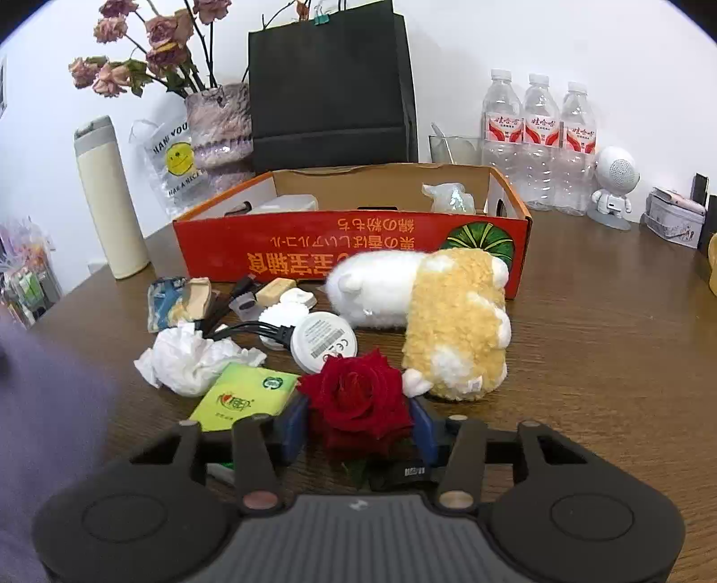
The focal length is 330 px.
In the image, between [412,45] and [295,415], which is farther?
[412,45]

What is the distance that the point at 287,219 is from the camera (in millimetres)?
258

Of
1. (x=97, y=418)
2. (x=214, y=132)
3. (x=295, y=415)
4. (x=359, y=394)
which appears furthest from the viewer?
(x=214, y=132)

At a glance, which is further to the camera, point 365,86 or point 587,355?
point 365,86

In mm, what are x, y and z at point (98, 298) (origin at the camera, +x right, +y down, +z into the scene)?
(-351, -35, 344)

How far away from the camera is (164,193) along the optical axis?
1.997 feet

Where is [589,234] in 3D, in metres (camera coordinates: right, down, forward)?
(0.329, -0.129, 0.383)

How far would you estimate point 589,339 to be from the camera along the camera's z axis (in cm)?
20.9

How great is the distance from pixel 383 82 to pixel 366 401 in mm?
430

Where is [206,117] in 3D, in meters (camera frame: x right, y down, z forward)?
(-0.263, -0.352, 0.444)

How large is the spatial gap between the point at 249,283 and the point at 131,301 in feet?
0.553

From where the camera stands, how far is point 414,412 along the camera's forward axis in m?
0.121

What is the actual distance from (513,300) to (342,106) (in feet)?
1.190

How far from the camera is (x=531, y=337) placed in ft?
0.716

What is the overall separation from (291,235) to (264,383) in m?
0.141

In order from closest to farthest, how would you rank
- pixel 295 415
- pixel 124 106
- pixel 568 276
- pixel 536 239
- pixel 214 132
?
pixel 295 415 < pixel 568 276 < pixel 536 239 < pixel 214 132 < pixel 124 106

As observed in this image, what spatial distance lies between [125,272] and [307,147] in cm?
32.7

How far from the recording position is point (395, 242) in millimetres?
250

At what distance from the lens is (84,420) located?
177mm

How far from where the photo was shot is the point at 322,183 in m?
0.457

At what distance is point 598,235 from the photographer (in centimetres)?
37.9

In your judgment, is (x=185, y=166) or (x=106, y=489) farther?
(x=185, y=166)

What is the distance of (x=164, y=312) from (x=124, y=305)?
0.385 ft
